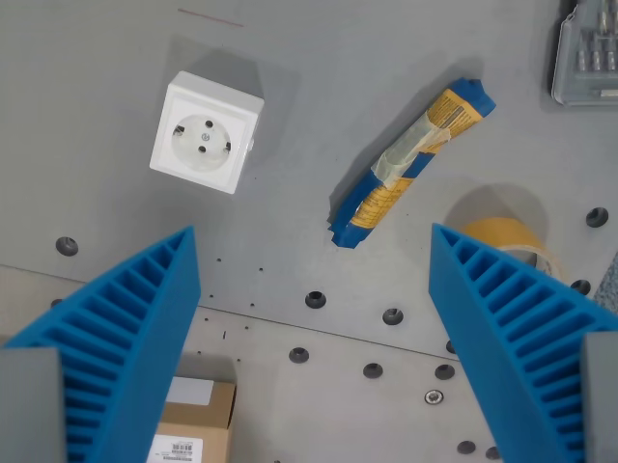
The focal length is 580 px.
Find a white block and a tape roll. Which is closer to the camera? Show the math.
White block: pixel (209, 118), depth ≈ 39.3 cm
Tape roll: pixel (503, 233), depth ≈ 45.0 cm
Depths: 39.3 < 45.0
Closer to the camera: white block
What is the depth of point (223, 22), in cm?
41.0
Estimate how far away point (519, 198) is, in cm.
46.8
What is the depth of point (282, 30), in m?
0.412
